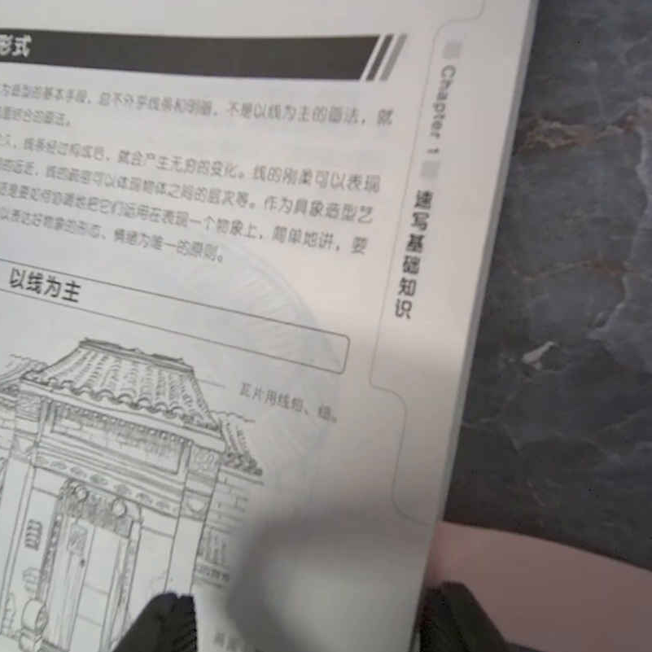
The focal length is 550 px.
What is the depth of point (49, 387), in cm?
12.7
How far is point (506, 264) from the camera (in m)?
0.111
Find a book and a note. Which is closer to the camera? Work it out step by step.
Book: pixel (132, 232), depth ~ 12.4 cm
Note: pixel (566, 602), depth ~ 10.2 cm
Depths: 10.2 < 12.4
Closer to the camera: note
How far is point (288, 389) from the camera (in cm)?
11.0
